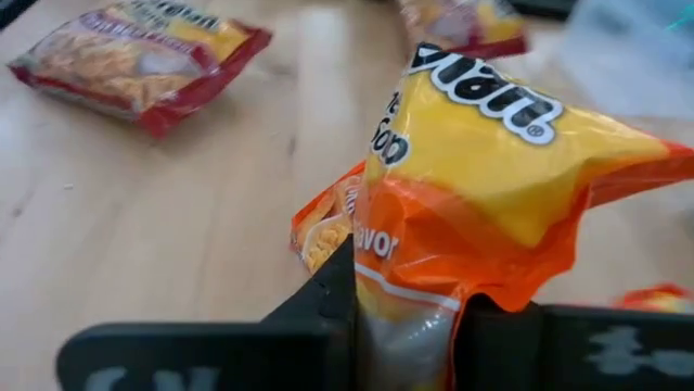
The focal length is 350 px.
> Tell me the distance from the viewpoint to the orange packet located at column 477, row 185. In cm, please. Leave out the unit.
6
> Tell me the distance from the viewpoint to the table located at column 142, row 239. In cm, please. Leave out the unit.
18
> Tell me the distance from the viewpoint to the spot at column 373, row 370. In cm, please. Leave out the unit.
7
> Tell me the distance from the viewpoint to the spot at column 592, row 105. In cm, please. Leave out the unit.
35
> Tell me the distance from the viewpoint to the spot at column 431, row 19. In cm, please. Leave out the unit.
34
